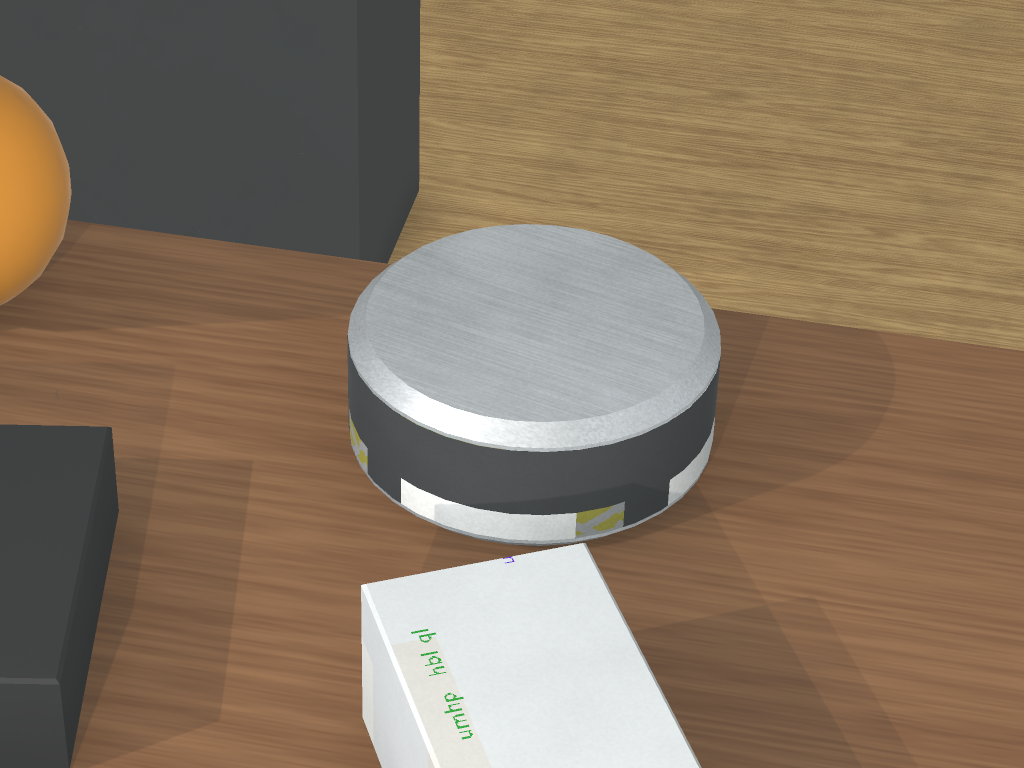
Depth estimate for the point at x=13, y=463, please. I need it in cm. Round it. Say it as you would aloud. fifty-five centimetres
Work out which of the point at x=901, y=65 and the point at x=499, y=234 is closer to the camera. the point at x=499, y=234
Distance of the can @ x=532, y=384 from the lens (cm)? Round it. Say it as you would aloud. fifty-six centimetres
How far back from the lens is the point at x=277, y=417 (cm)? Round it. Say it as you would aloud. sixty-one centimetres
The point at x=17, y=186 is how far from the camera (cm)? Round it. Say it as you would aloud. sixty-one centimetres
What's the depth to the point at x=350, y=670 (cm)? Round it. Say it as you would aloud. fifty-four centimetres
